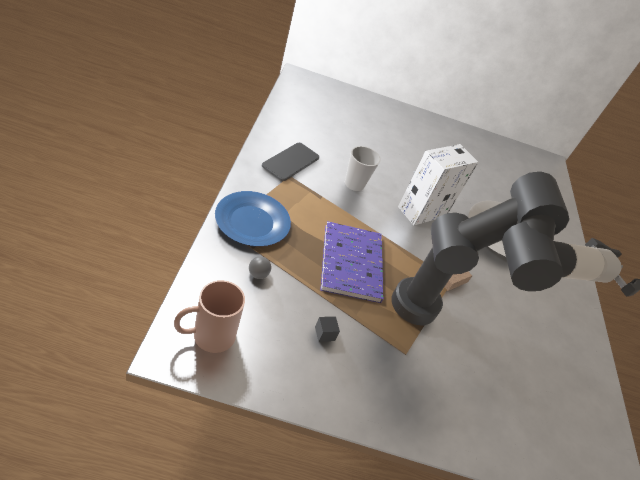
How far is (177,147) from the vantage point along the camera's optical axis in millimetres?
2497

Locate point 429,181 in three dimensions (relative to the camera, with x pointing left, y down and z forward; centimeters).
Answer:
(-23.7, -12.7, 116.0)

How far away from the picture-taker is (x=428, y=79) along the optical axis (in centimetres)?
154.7

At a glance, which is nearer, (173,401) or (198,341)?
(198,341)

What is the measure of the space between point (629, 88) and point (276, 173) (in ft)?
14.074

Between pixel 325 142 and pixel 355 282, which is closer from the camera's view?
pixel 355 282

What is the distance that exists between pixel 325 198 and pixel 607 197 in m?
2.583

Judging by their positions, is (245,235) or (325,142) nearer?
(245,235)

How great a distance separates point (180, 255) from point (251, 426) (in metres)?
0.730

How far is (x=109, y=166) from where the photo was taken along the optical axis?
2.302m

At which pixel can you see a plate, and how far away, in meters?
(252, 218), 1.112 meters

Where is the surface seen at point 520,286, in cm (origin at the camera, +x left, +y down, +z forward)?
(-30.5, 7.1, 81.5)

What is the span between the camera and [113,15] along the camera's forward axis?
10.297 ft

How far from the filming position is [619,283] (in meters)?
0.896

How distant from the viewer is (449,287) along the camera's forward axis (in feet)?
3.648

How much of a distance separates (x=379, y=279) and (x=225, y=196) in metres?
0.362

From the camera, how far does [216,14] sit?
346.7 centimetres

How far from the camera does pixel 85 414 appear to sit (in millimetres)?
1588

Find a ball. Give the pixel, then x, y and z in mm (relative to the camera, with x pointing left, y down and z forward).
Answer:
(260, 267), at (110, 51, 988)
